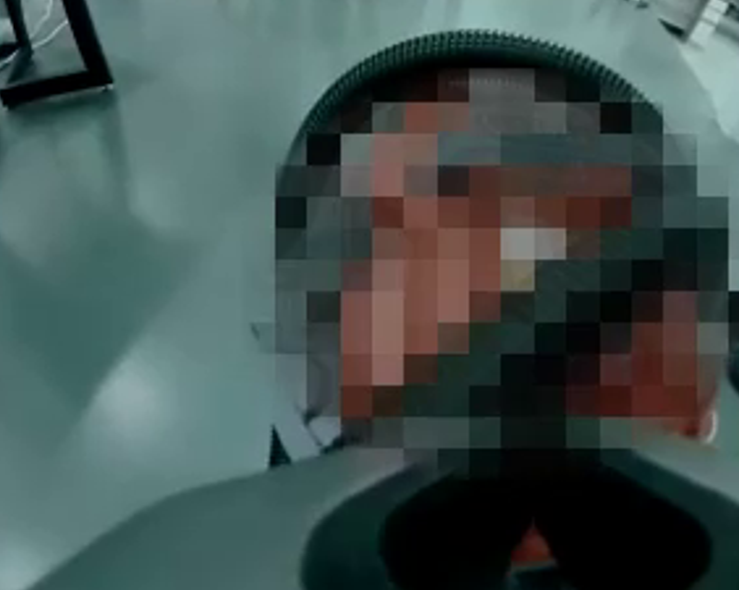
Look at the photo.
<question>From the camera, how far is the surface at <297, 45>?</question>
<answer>roughly 117.0 cm</answer>
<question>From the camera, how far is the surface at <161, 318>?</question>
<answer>roughly 64.7 cm</answer>
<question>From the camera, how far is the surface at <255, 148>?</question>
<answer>roughly 87.5 cm</answer>
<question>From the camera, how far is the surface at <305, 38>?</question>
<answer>roughly 120.8 cm</answer>
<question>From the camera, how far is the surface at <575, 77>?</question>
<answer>roughly 18.6 cm</answer>
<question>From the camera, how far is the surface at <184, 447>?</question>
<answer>roughly 54.7 cm</answer>
